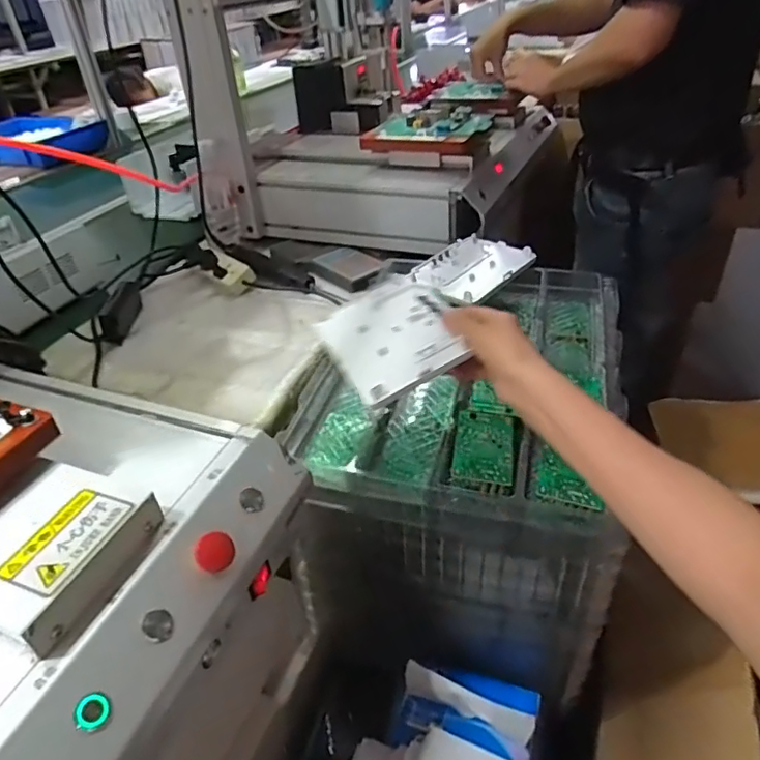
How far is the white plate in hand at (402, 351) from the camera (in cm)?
61.9
